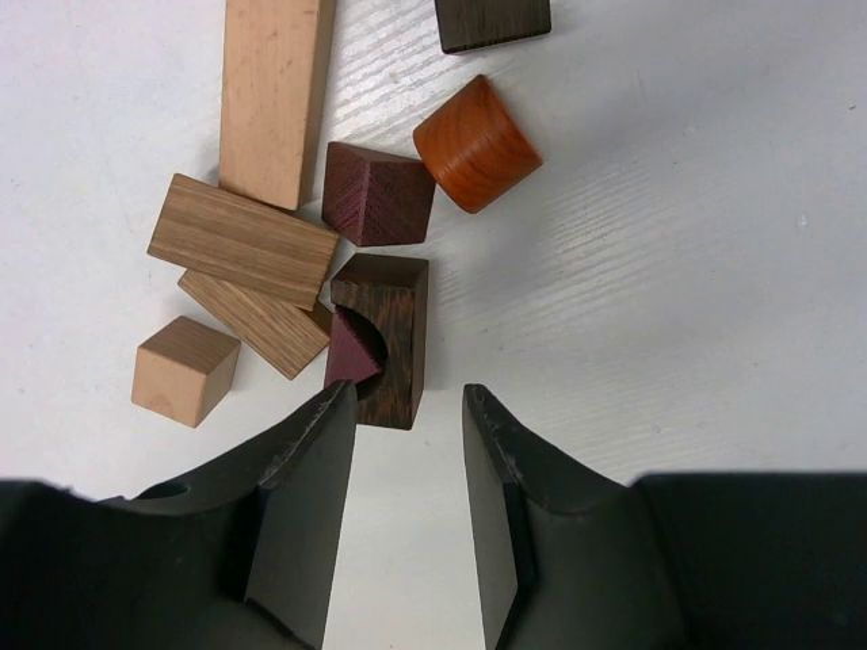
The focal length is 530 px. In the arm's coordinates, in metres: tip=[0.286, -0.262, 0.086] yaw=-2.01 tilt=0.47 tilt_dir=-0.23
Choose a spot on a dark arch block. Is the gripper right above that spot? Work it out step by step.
Dark arch block: at (396, 355)
Where the gripper would land: (430, 317)
Offset right in the picture ~ -0.010 m
Offset up in the picture ~ -0.008 m
Picture right, in the arm's axes = (cos(yaw), sin(yaw)) = (cos(-2.01), sin(-2.01)) = (-0.425, -0.905)
Picture up, in the arm's axes = (-sin(yaw), cos(yaw)) = (0.905, -0.425)
Move = offset right * picture right + offset up * picture up = -0.010 * (-0.425, -0.905) + (-0.008) * (0.905, -0.425) = (-0.003, 0.012) m
Target = tip + move = (0.286, -0.262) + (-0.003, 0.012) = (0.283, -0.250) m
Distance to move = sqrt((-0.003)**2 + 0.012**2) = 0.012 m
Lined up (within 0.02 m)? 0.012 < 0.02, so yes
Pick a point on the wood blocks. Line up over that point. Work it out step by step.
Wood blocks: at (244, 241)
Where the gripper would land: (430, 317)
Offset right in the picture ~ -0.063 m
Offset up in the picture ~ 0.031 m
Picture right, in the arm's axes = (cos(yaw), sin(yaw)) = (cos(-2.01), sin(-2.01)) = (-0.425, -0.905)
Picture up, in the arm's axes = (-sin(yaw), cos(yaw)) = (0.905, -0.425)
Move = offset right * picture right + offset up * picture up = -0.063 * (-0.425, -0.905) + 0.031 * (0.905, -0.425) = (0.055, 0.044) m
Target = tip + move = (0.286, -0.262) + (0.055, 0.044) = (0.341, -0.218) m
Distance to move = sqrt(0.055**2 + 0.044**2) = 0.070 m
Lined up to begin with (within 0.02 m)? 0.070 >= 0.02, so no
